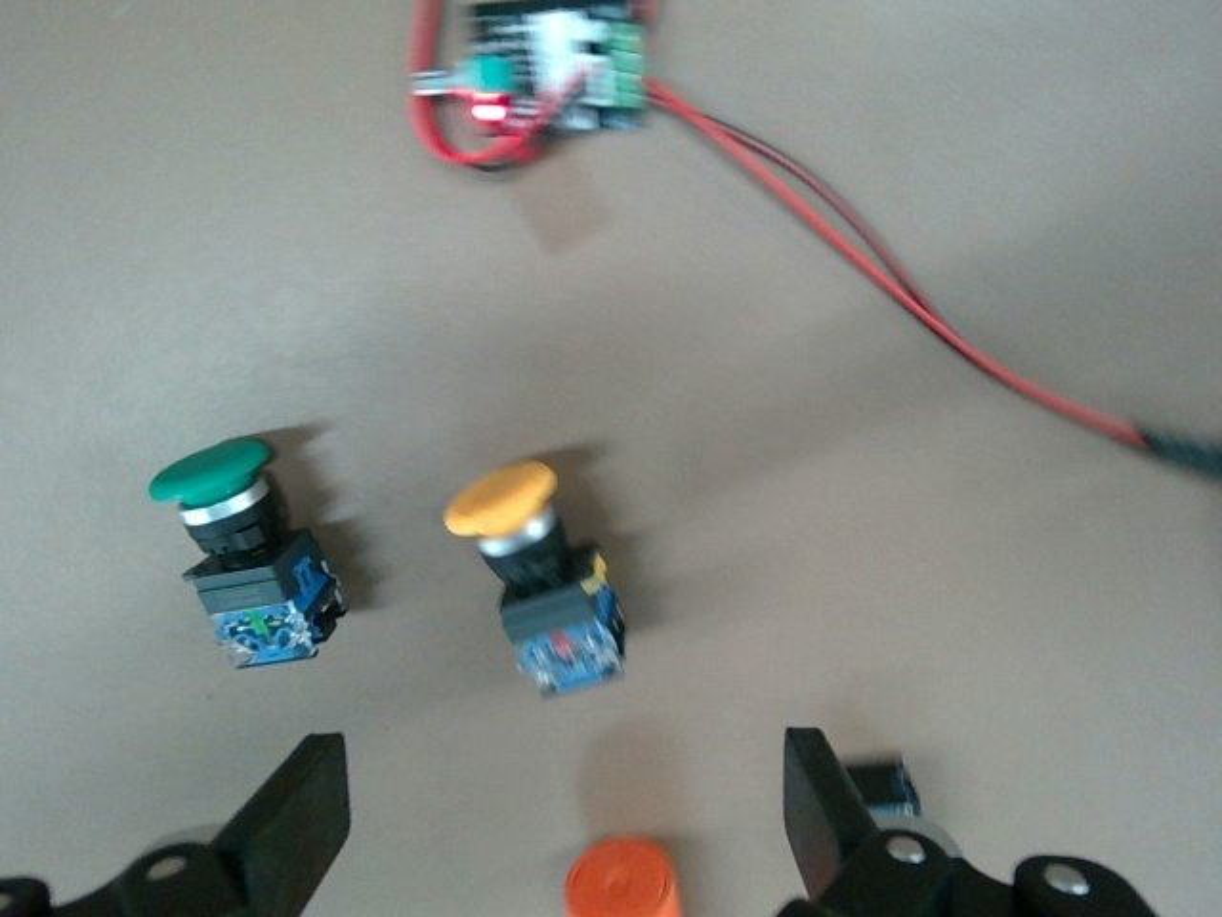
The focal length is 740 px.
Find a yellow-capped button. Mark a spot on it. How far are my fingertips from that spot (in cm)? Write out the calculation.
Where the fingertips would meet: at (570, 746), depth: about 16.4 cm
Yellow-capped button: at (506, 497), depth: about 24.3 cm
Forward = object depth - fingertip depth = 24.3 - 16.4 = 7.9 cm
Right of the fingertips: about -2.6 cm
Down from the fingertips: about -5.2 cm
Distance = sqrt(forward^2 + right^2 + down^2) = sqrt(7.9^2 + (-2.6)^2 + (-5.2)^2) = 9.8 cm
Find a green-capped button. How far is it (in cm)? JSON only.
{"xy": [218, 472], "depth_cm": 24.7}
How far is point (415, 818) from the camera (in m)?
0.327
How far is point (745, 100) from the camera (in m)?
0.215
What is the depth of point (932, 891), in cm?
9.6
